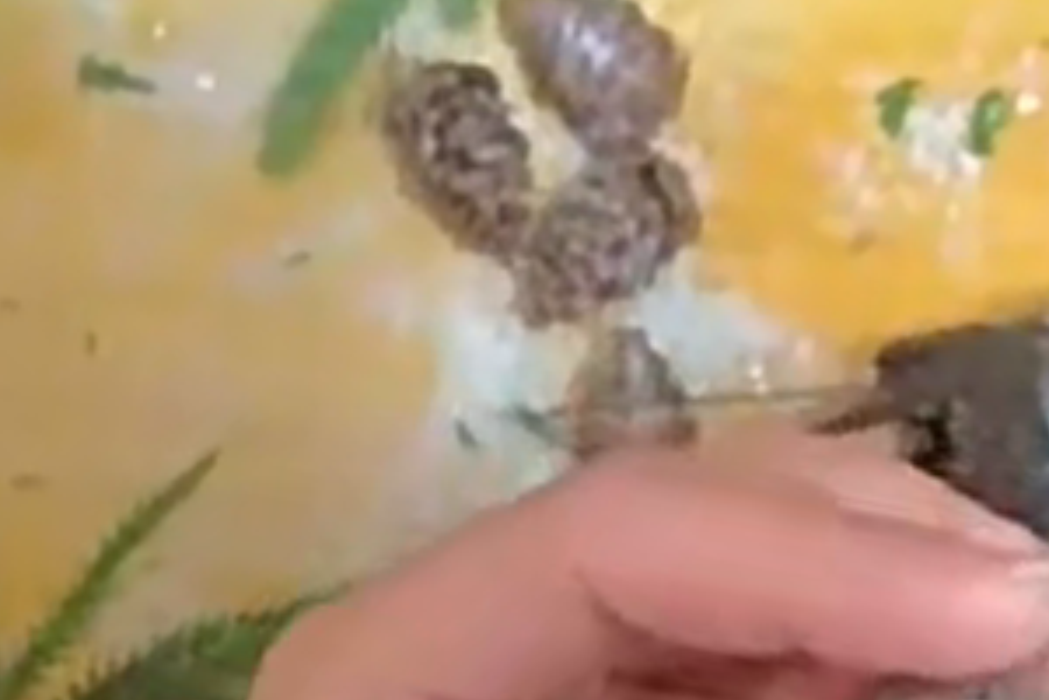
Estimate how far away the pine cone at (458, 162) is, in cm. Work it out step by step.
Opposite edges: (411, 59), (509, 266)
True size ≈ 3.9 cm
Size in the image = √((509 - 411)² + (266 - 59)²) = 229 px
Focal length ≈ 2470 px
Distance = focal length · true size / size in the image = 2470 · 3.9 / 229 = 42.1 cm
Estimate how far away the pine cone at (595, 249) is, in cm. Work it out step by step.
Opposite edges: (522, 314), (680, 167)
True size ≈ 3.7 cm
Size in the image = √((680 - 522)² + (314 - 167)²) = 216 px
Distance = focal length · true size / size in the image = 2470 · 3.7 / 216 = 42.3 cm
